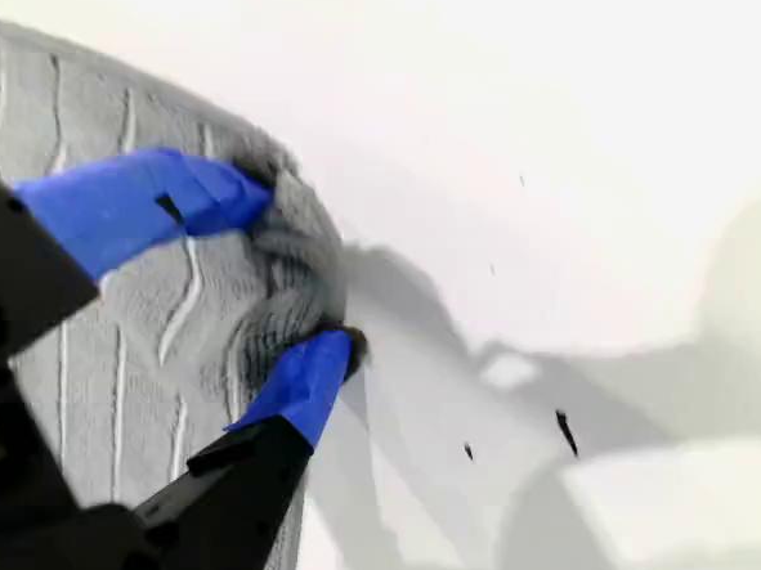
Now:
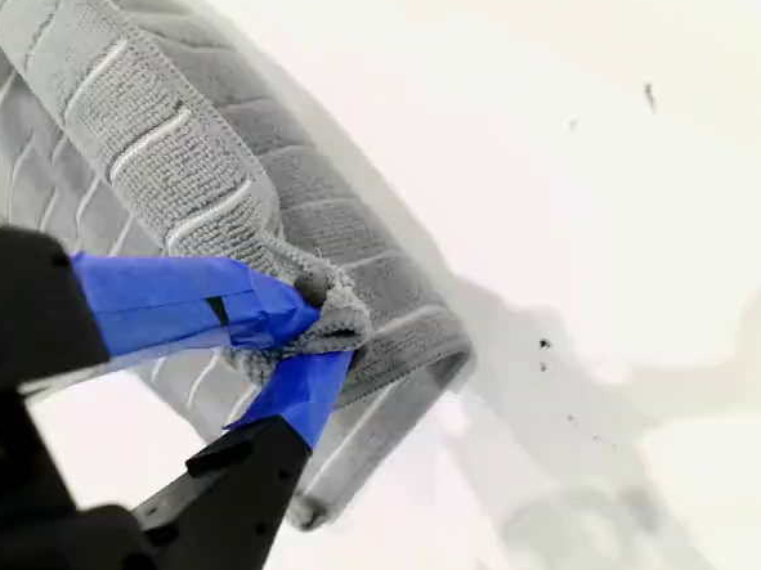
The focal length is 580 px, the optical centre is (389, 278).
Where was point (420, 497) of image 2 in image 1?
out of view
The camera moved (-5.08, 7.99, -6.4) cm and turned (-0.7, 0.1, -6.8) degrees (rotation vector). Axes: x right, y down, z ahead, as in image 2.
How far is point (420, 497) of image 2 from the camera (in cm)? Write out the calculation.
Match in image 1: out of view, so can't triangulate
Depth ≈ 22.3 cm
